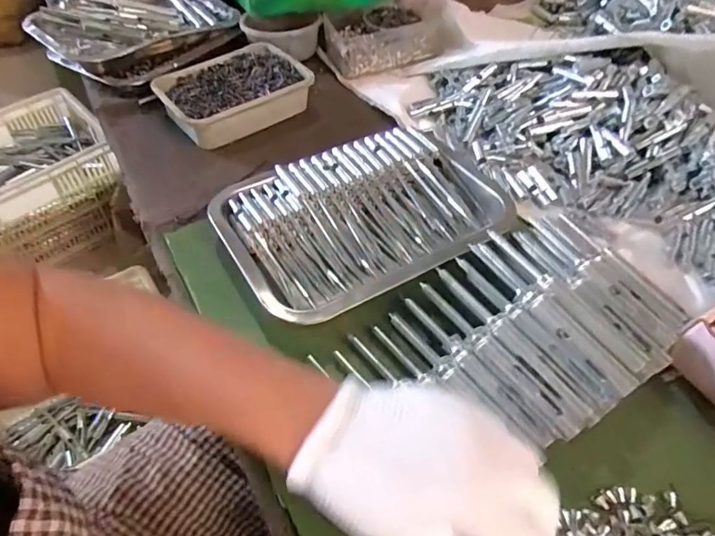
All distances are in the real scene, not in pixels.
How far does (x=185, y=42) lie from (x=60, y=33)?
0.158m

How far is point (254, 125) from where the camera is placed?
0.584 m

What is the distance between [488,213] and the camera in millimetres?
475

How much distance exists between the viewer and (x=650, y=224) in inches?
18.90

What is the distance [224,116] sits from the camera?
1.770 feet

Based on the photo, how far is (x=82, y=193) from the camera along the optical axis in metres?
1.067

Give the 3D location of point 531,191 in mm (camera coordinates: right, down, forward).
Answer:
(182, -80, 514)

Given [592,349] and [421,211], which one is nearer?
[592,349]

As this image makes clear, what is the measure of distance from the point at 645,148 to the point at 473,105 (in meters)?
0.192

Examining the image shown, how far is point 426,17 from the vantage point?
0.667m

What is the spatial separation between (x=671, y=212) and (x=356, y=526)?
45.7 centimetres

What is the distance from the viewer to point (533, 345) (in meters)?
0.350

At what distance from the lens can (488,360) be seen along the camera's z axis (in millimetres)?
347

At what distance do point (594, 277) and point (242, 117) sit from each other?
0.411 metres

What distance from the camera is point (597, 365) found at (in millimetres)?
329

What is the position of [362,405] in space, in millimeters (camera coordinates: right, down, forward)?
(2, 70, 241)

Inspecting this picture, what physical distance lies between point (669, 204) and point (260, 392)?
45.4 cm

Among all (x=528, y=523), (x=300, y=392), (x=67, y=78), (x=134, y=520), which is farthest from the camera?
(x=67, y=78)

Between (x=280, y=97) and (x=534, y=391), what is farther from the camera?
(x=280, y=97)

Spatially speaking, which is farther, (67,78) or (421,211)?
(67,78)

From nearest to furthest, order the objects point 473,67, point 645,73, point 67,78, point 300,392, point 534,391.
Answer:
point 300,392 < point 534,391 < point 645,73 < point 473,67 < point 67,78

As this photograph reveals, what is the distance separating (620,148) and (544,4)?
412 millimetres

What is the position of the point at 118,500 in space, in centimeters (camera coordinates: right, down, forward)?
(-22.0, 21.3, 41.7)
